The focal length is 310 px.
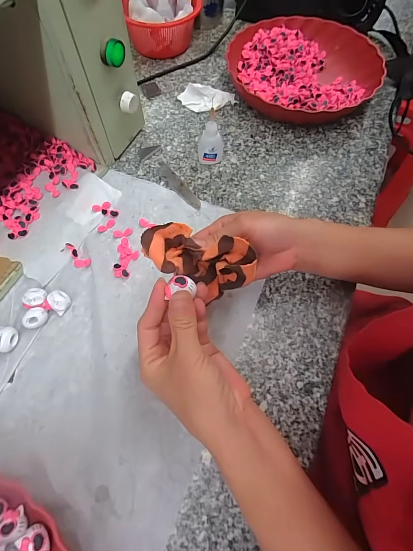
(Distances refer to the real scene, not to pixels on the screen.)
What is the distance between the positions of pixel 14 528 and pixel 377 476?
28.7cm

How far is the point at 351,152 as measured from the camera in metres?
0.46

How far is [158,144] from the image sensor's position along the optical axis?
17.82 inches

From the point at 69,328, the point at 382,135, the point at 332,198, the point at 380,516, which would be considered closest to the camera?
the point at 380,516

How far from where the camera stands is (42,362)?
0.33 m

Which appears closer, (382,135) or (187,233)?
(187,233)

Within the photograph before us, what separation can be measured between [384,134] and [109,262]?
460 mm

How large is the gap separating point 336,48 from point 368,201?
322 millimetres

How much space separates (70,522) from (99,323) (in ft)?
0.55

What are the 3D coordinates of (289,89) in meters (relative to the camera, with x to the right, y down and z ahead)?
(0.135, -0.307, 0.475)

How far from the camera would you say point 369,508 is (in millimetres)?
271

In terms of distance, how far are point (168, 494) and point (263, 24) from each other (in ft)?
2.28

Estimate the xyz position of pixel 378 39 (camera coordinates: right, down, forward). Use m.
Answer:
(0.337, -0.467, 0.568)

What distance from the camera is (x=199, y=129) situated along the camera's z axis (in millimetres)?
470

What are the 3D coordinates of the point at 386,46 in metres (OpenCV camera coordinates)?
(0.347, -0.444, 0.562)

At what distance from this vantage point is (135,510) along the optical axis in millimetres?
286

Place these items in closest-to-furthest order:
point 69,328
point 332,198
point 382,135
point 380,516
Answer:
point 380,516 → point 69,328 → point 332,198 → point 382,135

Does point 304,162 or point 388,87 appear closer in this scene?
point 304,162

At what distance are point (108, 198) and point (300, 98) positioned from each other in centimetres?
32.3

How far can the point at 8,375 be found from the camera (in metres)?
0.32

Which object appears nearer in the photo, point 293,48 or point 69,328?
point 69,328

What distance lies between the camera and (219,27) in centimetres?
57.4

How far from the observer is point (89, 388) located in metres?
0.32
